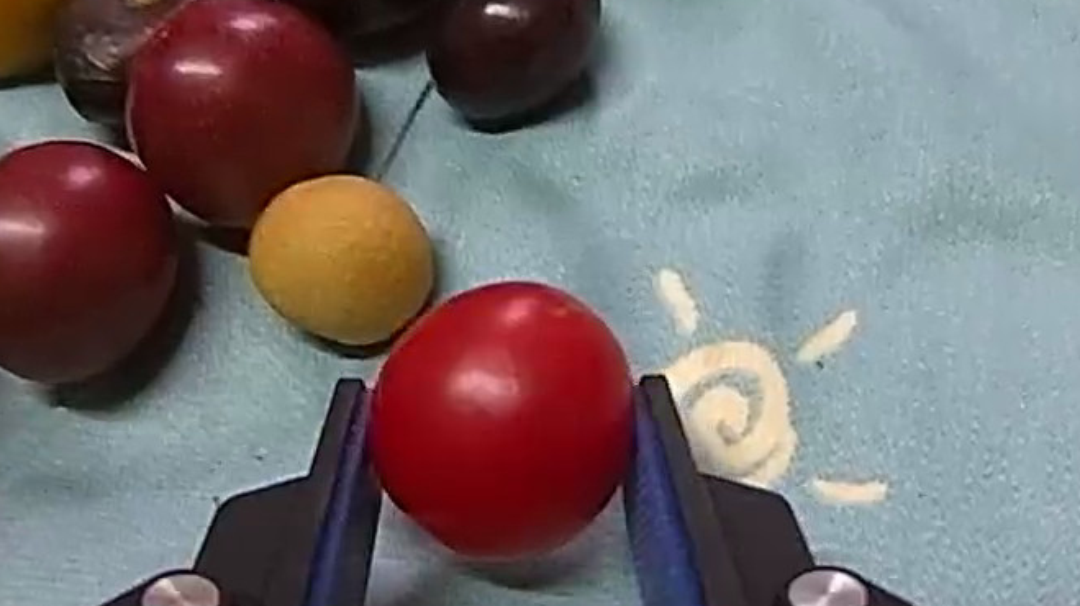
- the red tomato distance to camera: 4 inches.
